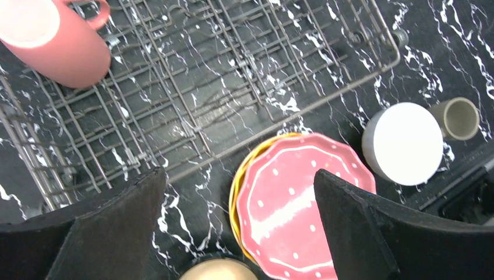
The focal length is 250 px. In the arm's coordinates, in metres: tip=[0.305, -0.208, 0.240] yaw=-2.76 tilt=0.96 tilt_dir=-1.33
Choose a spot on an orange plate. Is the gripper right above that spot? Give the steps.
Orange plate: pixel (235, 192)
Where the gripper would land: (210, 164)
Gap right in the picture ≈ 0.029 m
Gap up in the picture ≈ -0.035 m
Picture right, in the arm's axes = (cos(yaw), sin(yaw)) = (cos(-2.76), sin(-2.76)) = (-0.928, -0.372)
Picture up, in the arm's axes = (-sin(yaw), cos(yaw)) = (0.372, -0.928)
Move = gap right × picture right + gap up × picture up = 0.029 × (-0.928, -0.372) + (-0.035) × (0.372, -0.928) = (-0.040, 0.022) m
New position = tip + move = (0.305, -0.208) + (-0.040, 0.022) = (0.265, -0.186) m
Length of the move = √((-0.040)² + 0.022²) = 0.046 m
Lined up (within 0.02 m)? 0.046 ≥ 0.02, so no
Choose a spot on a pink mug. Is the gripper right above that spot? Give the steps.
Pink mug: pixel (55, 44)
Where the gripper would land: (210, 164)
Gap right in the picture ≈ -0.160 m
Gap up in the picture ≈ 0.118 m
Picture right, in the arm's axes = (cos(yaw), sin(yaw)) = (cos(-2.76), sin(-2.76)) = (-0.928, -0.372)
Picture up, in the arm's axes = (-sin(yaw), cos(yaw)) = (0.372, -0.928)
Move = gap right × picture right + gap up × picture up = -0.160 × (-0.928, -0.372) + 0.118 × (0.372, -0.928) = (0.192, -0.050) m
New position = tip + move = (0.305, -0.208) + (0.192, -0.050) = (0.497, -0.258) m
Length of the move = √(0.192² + (-0.050)²) = 0.198 m
Lined up (within 0.02 m)? 0.198 ≥ 0.02, so no
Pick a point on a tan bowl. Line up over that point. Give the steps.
Tan bowl: pixel (218, 270)
Where the gripper would land: (210, 164)
Gap right in the picture ≈ 0.007 m
Gap up in the picture ≈ -0.126 m
Picture right, in the arm's axes = (cos(yaw), sin(yaw)) = (cos(-2.76), sin(-2.76)) = (-0.928, -0.372)
Picture up, in the arm's axes = (-sin(yaw), cos(yaw)) = (0.372, -0.928)
Move = gap right × picture right + gap up × picture up = 0.007 × (-0.928, -0.372) + (-0.126) × (0.372, -0.928) = (-0.053, 0.114) m
New position = tip + move = (0.305, -0.208) + (-0.053, 0.114) = (0.252, -0.094) m
Length of the move = √((-0.053)² + 0.114²) = 0.126 m
Lined up to begin with (within 0.02 m)? 0.126 ≥ 0.02, so no
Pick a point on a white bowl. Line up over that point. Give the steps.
White bowl: pixel (402, 143)
Where the gripper would land: (210, 164)
Gap right in the picture ≈ 0.267 m
Gap up in the picture ≈ 0.032 m
Picture right, in the arm's axes = (cos(yaw), sin(yaw)) = (cos(-2.76), sin(-2.76)) = (-0.928, -0.372)
Picture up, in the arm's axes = (-sin(yaw), cos(yaw)) = (0.372, -0.928)
Move = gap right × picture right + gap up × picture up = 0.267 × (-0.928, -0.372) + 0.032 × (0.372, -0.928) = (-0.236, -0.129) m
New position = tip + move = (0.305, -0.208) + (-0.236, -0.129) = (0.069, -0.337) m
Length of the move = √((-0.236)² + (-0.129)²) = 0.269 m
Lined up to begin with (within 0.02 m)? 0.269 ≥ 0.02, so no
